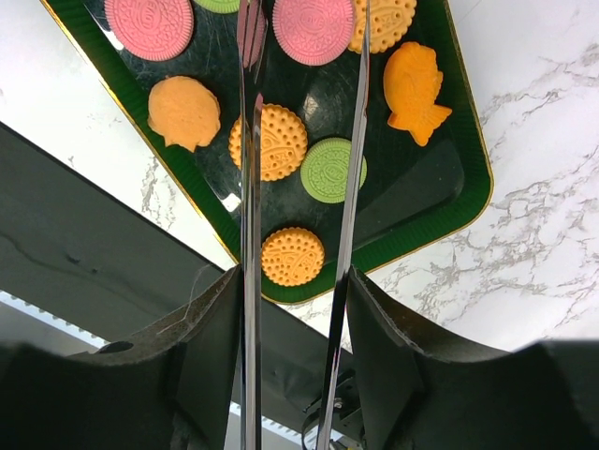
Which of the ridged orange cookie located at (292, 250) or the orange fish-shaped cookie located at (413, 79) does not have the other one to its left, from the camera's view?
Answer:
The ridged orange cookie.
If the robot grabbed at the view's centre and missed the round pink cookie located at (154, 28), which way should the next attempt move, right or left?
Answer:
Left.
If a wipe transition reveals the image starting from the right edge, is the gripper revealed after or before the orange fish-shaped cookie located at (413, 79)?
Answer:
After.
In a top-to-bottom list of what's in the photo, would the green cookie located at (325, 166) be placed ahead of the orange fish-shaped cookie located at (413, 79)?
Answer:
No.
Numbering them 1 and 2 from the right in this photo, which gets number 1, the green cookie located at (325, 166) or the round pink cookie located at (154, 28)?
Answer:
The green cookie.
